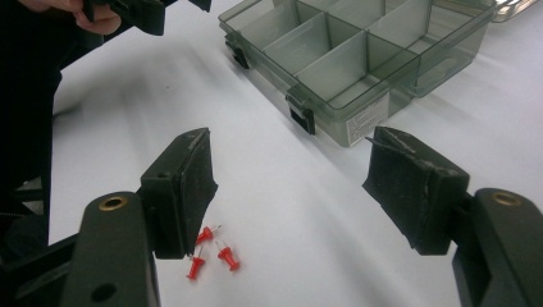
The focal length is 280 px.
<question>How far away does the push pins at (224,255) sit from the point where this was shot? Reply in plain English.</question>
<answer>The photo places the push pins at (224,255) at a depth of 17.3 cm.</answer>
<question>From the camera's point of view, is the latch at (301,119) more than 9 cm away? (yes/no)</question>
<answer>Yes.</answer>
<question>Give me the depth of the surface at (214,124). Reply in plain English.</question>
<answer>From the look of it, the surface at (214,124) is 25.4 cm from the camera.</answer>
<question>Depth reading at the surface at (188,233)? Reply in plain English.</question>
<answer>The surface at (188,233) appears at a camera distance of 7.2 cm.</answer>
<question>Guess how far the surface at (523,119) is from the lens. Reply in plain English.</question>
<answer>The distance between the lens and the surface at (523,119) is 16.9 cm.</answer>
